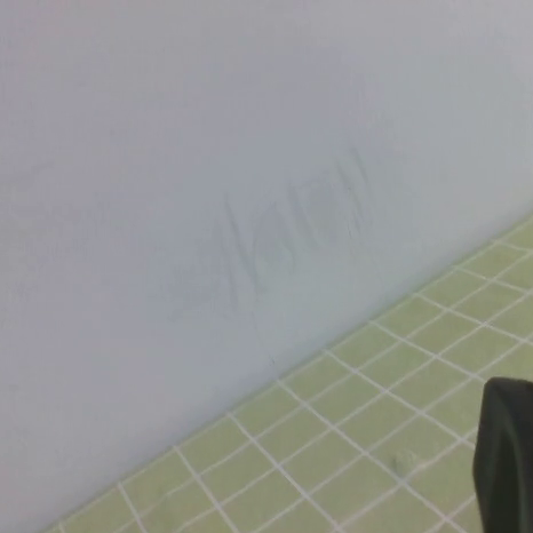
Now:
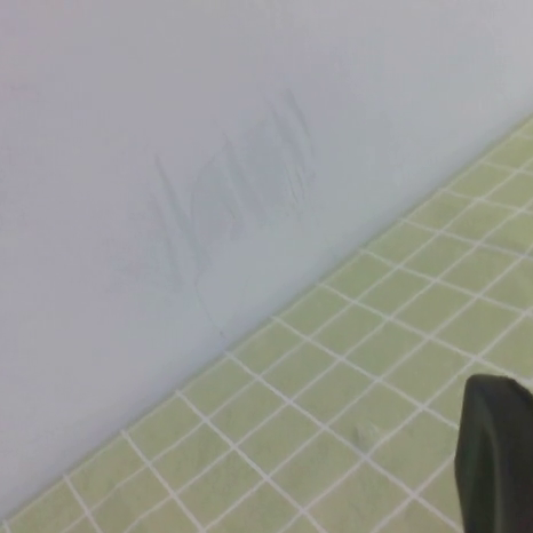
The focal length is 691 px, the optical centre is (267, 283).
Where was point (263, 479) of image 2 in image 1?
[303, 497]
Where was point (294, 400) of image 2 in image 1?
[338, 427]
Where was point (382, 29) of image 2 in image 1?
[444, 87]
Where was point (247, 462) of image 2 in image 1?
[289, 481]
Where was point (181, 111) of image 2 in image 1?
[251, 152]
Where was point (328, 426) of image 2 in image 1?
[368, 452]
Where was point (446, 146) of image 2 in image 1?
[503, 201]
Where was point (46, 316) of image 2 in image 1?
[115, 329]
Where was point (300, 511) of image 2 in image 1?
[335, 528]
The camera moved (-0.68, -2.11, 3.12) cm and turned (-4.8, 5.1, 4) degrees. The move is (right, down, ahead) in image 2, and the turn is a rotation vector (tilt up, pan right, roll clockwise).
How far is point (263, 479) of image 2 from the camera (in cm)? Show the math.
In image 1: (303, 497)
Lens distortion: small
Without the rotation = (303, 497) rotated by (4.8, -5.1, -4) degrees = (254, 434)
Parallax in y = 434 - 479 = -45 px
Pixels from centre = 434 - 283 = 151 px
Depth = (focal length * move down - pixels from centre * move ahead) / parallax = (691 * (-2.11) - 151 * 3.12) / (-45) = (-1458.01 - 471.12) / (-45) = -1929.13 / (-45) = 42.9 cm
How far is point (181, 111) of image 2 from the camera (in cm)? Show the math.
In image 1: (251, 152)
Lens distortion: small
Without the rotation = (251, 152) rotated by (4.8, -5.1, -4) degrees = (177, 93)
Parallax in y = 93 - 111 = -18 px
Pixels from centre = 93 - 283 = -190 px
Depth = (focal length * move down - pixels from centre * move ahead) / parallax = (691 * (-2.11) - (-190) * 3.12) / (-18) = (-1458.01 - (-592.8)) / (-18) = -865.21 / (-18) = 48.1 cm
